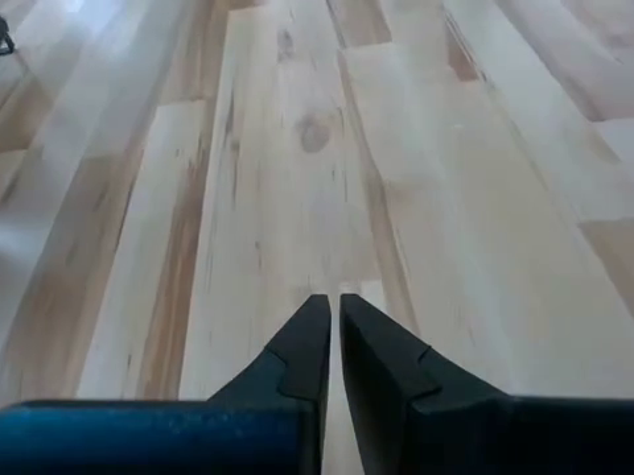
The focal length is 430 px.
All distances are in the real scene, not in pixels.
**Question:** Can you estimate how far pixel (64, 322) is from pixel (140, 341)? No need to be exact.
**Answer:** 4 cm.

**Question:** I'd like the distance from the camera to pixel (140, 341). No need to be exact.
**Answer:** 18 cm.

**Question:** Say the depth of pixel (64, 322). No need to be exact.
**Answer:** 19 cm.

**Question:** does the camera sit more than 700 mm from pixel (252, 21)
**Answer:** Nope.

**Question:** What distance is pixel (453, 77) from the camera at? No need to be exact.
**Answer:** 29 cm.

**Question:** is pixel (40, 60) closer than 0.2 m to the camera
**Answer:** Nope.

